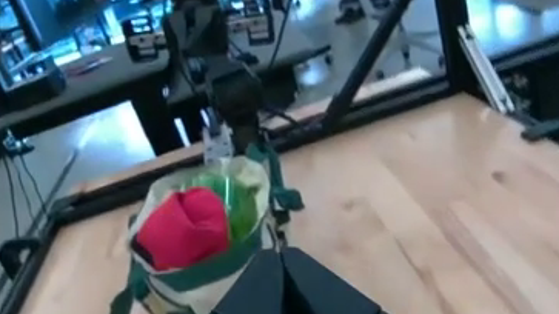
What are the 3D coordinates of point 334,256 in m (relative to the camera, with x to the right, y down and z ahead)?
(0.060, 0.112, 0.564)

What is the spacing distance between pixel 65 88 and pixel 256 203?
36.17 inches

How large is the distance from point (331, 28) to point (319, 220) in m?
3.441

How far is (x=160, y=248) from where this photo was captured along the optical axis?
0.364 m

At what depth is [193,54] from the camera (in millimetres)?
549

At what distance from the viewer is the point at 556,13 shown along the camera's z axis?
3.460m

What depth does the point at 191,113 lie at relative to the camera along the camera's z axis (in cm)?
114.9

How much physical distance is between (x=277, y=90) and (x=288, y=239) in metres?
0.544

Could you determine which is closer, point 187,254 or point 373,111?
point 187,254

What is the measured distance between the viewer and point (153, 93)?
1.119 metres

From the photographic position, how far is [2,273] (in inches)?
104.25

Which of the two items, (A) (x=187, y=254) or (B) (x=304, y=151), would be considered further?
(B) (x=304, y=151)

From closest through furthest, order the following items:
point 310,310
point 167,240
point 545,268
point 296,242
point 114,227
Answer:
1. point 310,310
2. point 167,240
3. point 545,268
4. point 296,242
5. point 114,227

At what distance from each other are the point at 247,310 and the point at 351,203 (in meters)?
0.585

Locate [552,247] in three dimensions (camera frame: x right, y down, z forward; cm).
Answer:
(25.3, 8.5, 49.0)

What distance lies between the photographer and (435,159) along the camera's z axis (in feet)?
2.265

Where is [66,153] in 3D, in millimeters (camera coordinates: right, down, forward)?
(-1741, -33, 3920)

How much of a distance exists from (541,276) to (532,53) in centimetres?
51.8

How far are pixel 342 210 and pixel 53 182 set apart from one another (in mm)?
3310

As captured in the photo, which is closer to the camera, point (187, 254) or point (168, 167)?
point (187, 254)

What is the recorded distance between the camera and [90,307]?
1.983 feet

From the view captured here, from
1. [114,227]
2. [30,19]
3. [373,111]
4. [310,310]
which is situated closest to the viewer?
[310,310]

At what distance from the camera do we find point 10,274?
0.764 m
